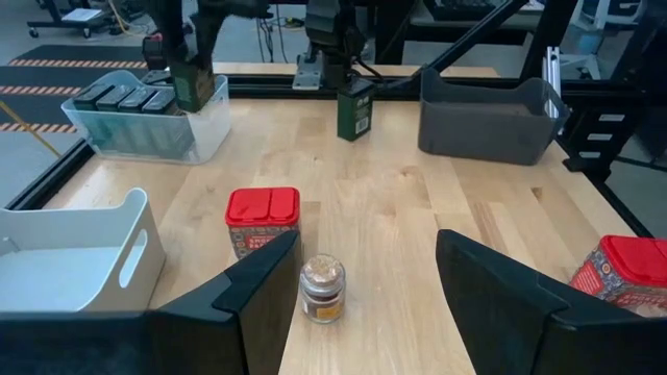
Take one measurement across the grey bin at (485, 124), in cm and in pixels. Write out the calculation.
Actual size ≈ 18.8 cm
Edges: (421, 112), (563, 124)
Apparent size = √((563 - 421)² + (124 - 112)²) = 143 px
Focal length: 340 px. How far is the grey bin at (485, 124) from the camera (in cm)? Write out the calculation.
Distance = focal length × actual size / apparent size = 340 × 18.8 / 143 = 44.7 cm
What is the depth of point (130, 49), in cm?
316.5
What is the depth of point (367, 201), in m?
0.430
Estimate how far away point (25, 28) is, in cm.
354.7
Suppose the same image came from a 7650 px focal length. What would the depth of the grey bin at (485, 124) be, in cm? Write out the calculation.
Distance = focal length × actual size / apparent size = 7650 × 18.8 / 143 = 1005.7 cm
